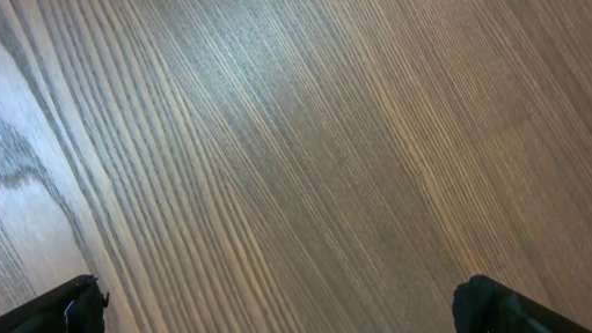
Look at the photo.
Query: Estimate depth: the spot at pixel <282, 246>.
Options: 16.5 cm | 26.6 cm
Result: 26.6 cm
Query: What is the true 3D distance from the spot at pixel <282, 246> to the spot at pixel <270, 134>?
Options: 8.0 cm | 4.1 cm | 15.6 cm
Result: 8.0 cm
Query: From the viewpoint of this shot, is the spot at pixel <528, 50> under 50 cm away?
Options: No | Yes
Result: Yes
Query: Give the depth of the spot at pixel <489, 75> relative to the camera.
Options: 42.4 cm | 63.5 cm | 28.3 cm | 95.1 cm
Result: 28.3 cm
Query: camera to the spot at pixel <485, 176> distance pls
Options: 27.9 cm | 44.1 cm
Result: 27.9 cm
